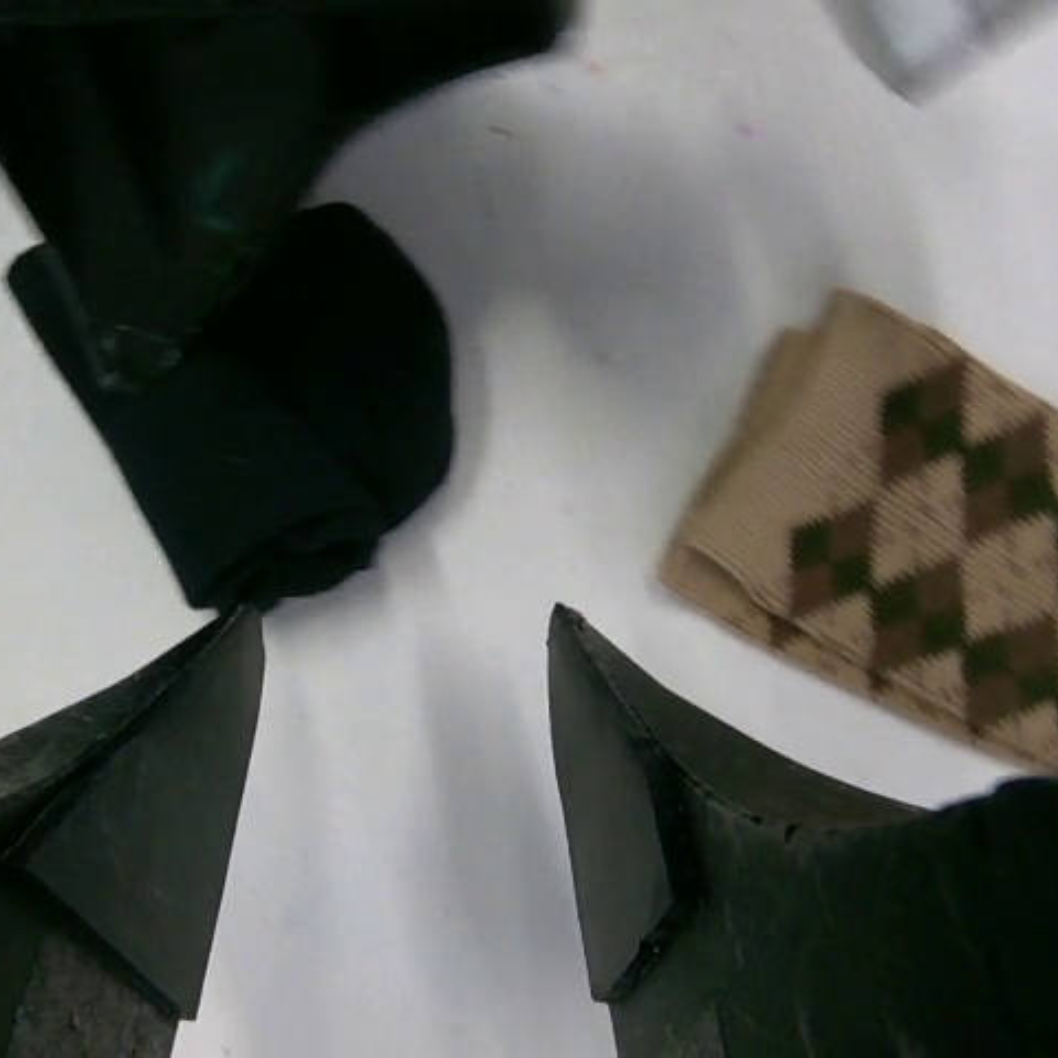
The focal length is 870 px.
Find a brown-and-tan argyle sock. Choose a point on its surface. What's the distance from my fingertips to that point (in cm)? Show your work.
Where the fingertips would meet: at (401, 632), depth ~ 14.9 cm
Brown-and-tan argyle sock: at (902, 523), depth ~ 21.4 cm
Forward = object depth - fingertip depth = 21.4 - 14.9 = 6.5 cm
Right of the fingertips ~ 12.2 cm
Down from the fingertips ~ -1.9 cm
Straight-line distance = sqrt(forward**2 + right**2 + down**2) = sqrt(6.5**2 + 12.2**2 + (-1.9)**2) = 14.0 cm
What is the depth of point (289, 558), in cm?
19.4
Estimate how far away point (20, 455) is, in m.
0.229
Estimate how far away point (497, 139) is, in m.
0.220
